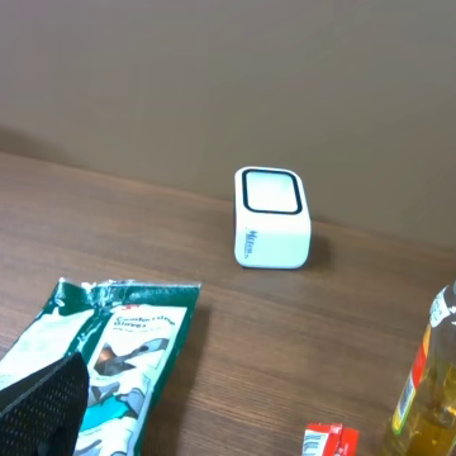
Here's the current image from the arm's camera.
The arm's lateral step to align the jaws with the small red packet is 0.03 m to the right.
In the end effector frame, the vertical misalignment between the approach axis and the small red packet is 0.15 m down.
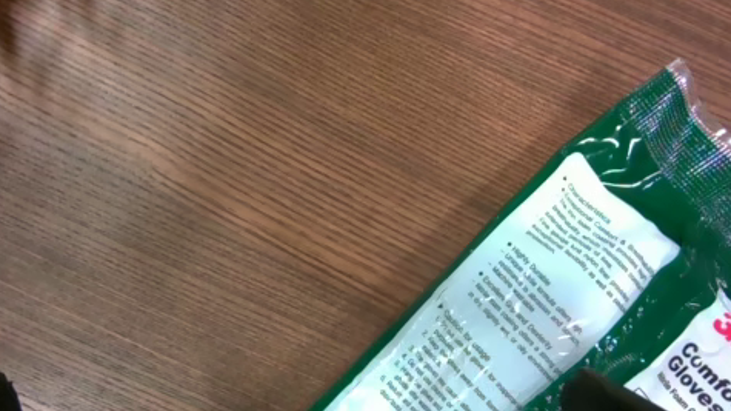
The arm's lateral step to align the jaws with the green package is 0.12 m to the right.
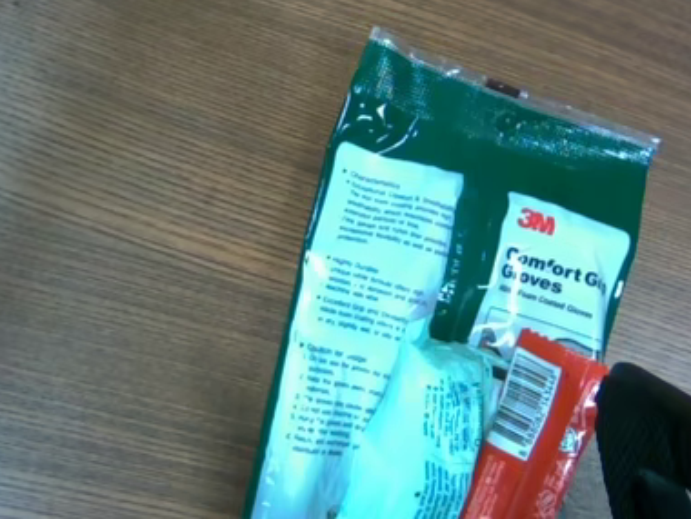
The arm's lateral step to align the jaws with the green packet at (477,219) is 0.07 m to the right.
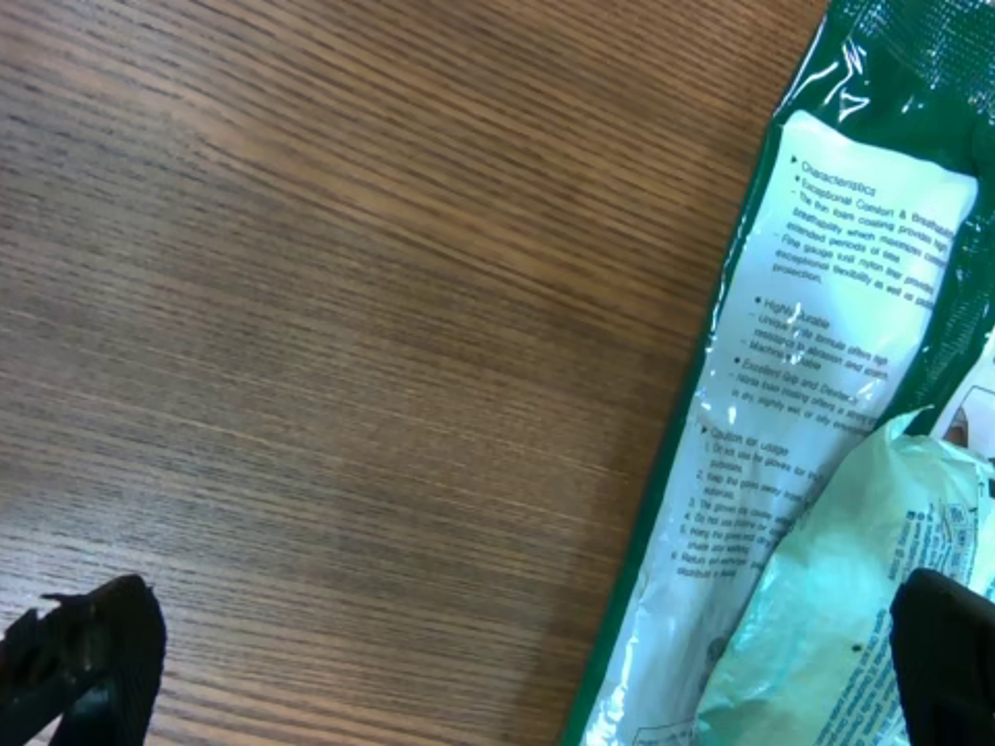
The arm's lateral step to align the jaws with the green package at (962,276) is 0.11 m to the right.
